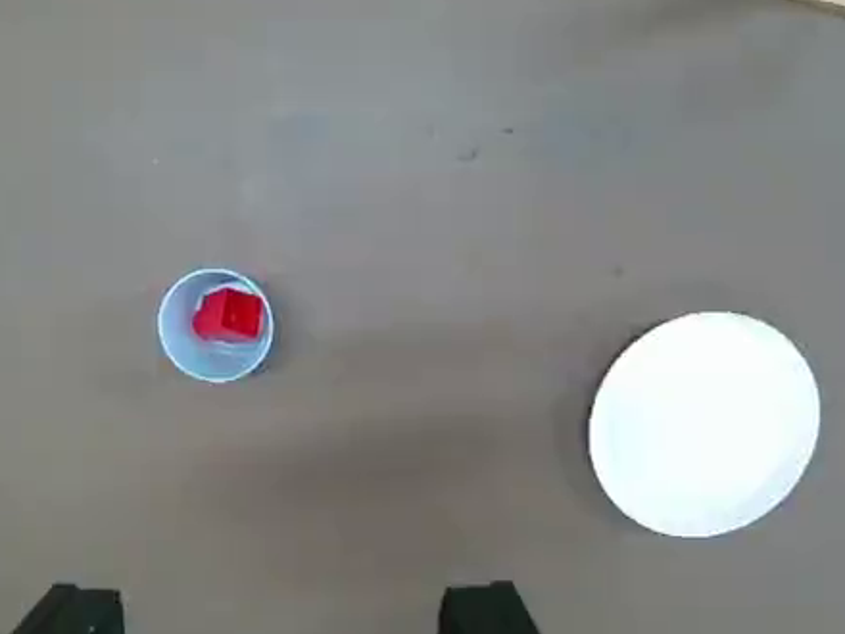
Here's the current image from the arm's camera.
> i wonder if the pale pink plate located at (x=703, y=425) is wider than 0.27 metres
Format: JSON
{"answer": false}
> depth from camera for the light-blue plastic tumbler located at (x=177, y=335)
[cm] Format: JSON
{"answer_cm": 53.0}
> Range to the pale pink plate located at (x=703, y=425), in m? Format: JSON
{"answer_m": 0.589}
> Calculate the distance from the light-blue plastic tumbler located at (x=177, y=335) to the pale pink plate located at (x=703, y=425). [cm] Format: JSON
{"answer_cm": 41.6}
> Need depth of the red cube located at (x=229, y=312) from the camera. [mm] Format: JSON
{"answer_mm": 537}
